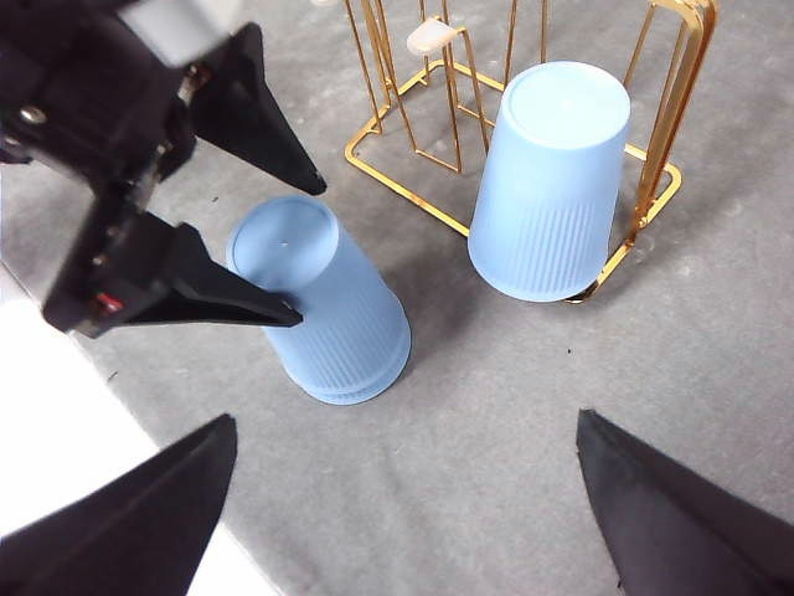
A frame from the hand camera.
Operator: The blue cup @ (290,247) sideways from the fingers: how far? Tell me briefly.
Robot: Looks like 5.5 centimetres to the left.
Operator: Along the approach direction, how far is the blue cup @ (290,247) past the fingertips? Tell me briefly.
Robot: Roughly 15.0 centimetres.
